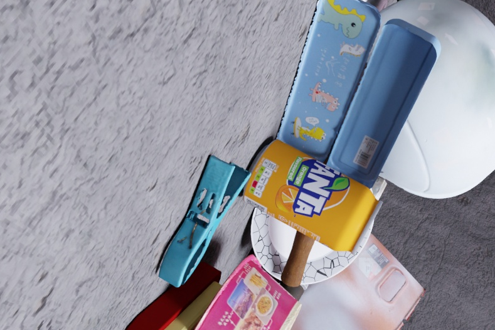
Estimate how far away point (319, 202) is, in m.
0.596
